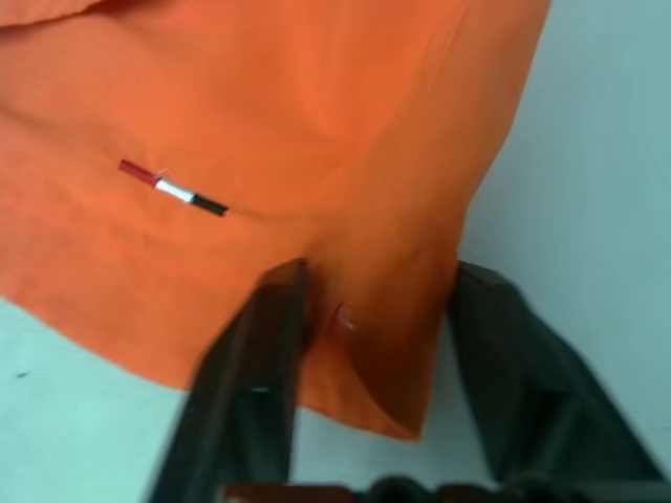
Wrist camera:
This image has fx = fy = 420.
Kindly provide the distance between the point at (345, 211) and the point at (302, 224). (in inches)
Approx. 0.5 inches
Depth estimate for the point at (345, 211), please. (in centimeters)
Approx. 9.8 centimeters
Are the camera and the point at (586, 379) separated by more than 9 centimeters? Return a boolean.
False
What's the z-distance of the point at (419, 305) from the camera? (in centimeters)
Approx. 8.4 centimeters
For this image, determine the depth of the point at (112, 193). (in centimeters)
Approx. 12.2 centimeters
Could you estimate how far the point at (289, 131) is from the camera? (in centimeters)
Approx. 11.0 centimeters
